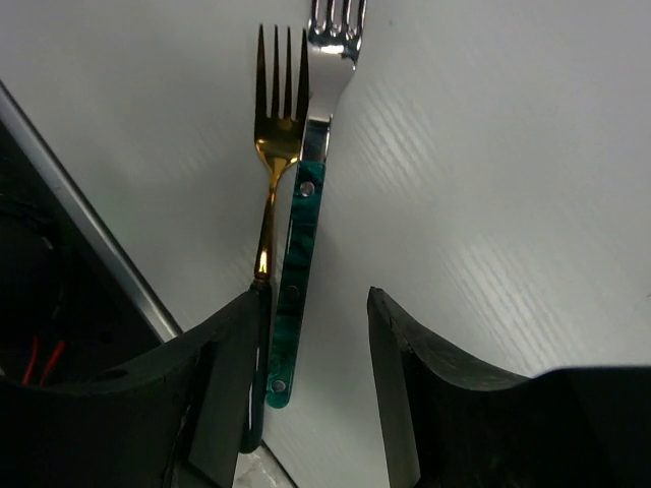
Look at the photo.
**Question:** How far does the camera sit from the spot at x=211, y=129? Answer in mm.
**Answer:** 186

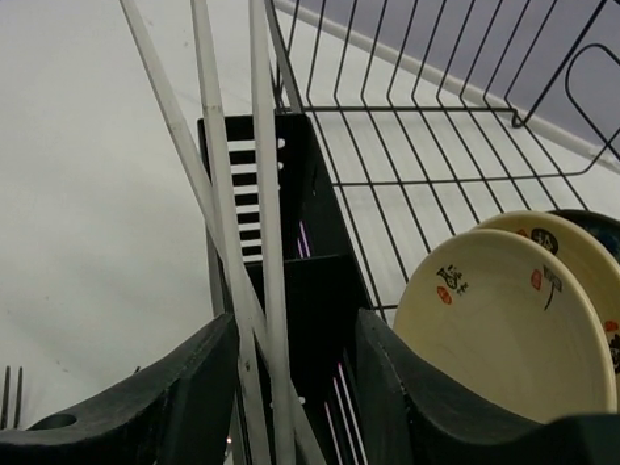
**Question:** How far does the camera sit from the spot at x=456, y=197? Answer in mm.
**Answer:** 440

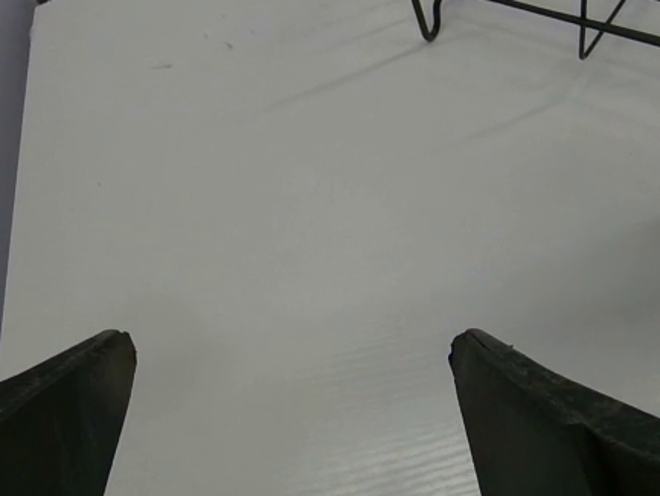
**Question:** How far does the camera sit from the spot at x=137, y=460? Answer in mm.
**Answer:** 313

